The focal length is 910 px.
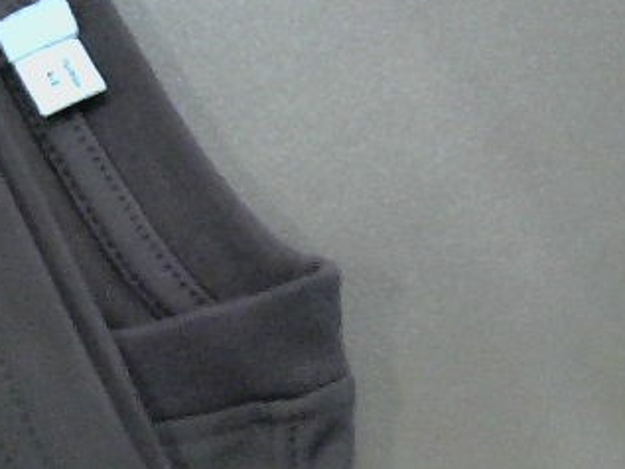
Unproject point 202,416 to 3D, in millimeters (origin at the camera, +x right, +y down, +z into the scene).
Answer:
(-18, 31, 150)

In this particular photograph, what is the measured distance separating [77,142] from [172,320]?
3.4 cm

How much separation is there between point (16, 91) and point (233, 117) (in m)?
0.037

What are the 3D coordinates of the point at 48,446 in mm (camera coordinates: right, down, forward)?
(-44, 35, 147)

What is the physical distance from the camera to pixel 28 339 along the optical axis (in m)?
0.148

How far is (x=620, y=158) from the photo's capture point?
0.550 ft

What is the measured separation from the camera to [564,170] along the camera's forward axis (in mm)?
166

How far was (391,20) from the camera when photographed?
16.6 centimetres

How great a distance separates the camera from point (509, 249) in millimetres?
163

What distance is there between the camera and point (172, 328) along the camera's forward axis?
15.0cm

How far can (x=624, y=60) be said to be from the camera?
0.558 ft

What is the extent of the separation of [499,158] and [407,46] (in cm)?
2.5

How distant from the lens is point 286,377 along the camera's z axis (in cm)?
15.1

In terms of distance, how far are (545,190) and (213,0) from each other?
0.217 feet

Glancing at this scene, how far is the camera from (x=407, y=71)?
16.5cm

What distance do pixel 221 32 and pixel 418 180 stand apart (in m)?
0.043

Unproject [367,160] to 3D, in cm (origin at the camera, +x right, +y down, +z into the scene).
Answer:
(0.9, -1.3, 16.2)

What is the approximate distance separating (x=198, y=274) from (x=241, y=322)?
1.2cm
